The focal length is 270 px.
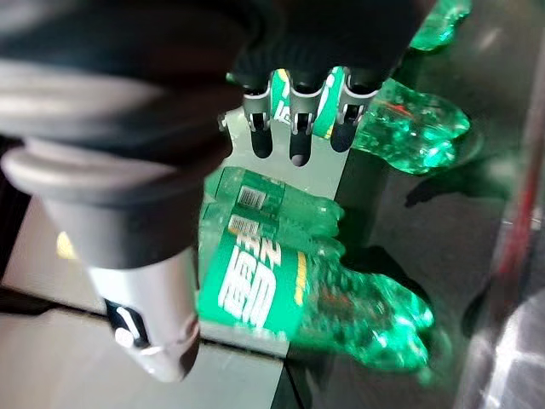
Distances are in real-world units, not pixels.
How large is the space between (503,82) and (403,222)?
0.390 ft

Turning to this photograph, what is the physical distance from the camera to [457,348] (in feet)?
0.526

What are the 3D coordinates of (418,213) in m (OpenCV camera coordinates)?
(0.132, -0.003, 0.224)

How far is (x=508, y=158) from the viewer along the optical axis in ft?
0.540

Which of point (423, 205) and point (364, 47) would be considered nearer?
point (364, 47)

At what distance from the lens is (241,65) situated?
8.3cm

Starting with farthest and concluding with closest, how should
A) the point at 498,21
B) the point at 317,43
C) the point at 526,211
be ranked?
the point at 498,21 → the point at 526,211 → the point at 317,43

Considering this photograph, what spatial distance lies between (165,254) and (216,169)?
0.080ft

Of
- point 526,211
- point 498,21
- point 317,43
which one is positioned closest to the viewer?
point 317,43

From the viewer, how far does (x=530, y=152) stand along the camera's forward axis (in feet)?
0.500

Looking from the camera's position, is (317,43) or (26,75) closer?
(26,75)

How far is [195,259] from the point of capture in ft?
0.253

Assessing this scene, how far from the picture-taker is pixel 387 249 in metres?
0.248

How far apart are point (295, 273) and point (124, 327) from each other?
0.105m

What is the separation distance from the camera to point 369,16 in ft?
0.209

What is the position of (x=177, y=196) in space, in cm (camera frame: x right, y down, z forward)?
(-1.8, -0.5, 5.8)

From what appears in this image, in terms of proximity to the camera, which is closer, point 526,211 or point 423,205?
point 526,211

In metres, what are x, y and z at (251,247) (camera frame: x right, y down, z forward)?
(-0.005, 0.018, 0.161)

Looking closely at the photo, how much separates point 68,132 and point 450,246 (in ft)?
0.714

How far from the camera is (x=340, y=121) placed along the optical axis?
0.494ft

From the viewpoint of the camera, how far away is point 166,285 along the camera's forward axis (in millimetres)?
71

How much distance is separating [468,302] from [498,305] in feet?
0.056

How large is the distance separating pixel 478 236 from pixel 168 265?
18.9 centimetres
